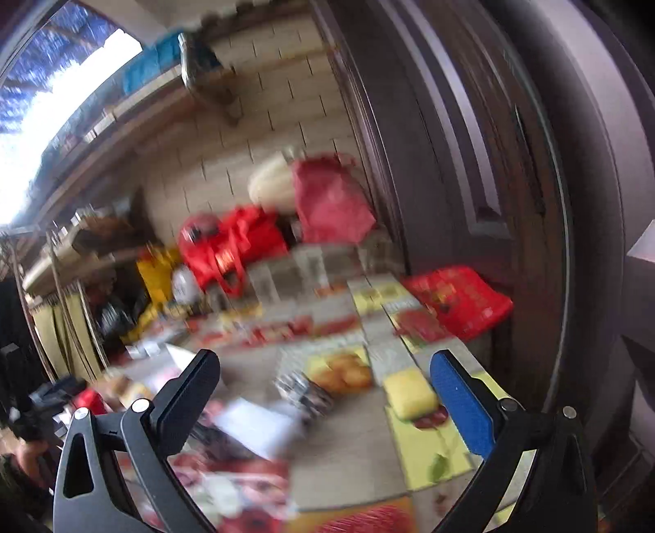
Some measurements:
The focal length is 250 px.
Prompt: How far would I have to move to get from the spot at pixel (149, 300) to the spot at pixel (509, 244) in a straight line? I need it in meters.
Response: About 1.435 meters, straight-line.

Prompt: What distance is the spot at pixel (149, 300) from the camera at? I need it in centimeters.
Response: Roughly 103.7 centimeters.

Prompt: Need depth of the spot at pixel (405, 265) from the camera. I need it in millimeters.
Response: Looks like 851 millimeters.

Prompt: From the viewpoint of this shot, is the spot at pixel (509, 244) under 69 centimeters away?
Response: yes

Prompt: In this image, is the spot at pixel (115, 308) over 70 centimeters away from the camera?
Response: yes

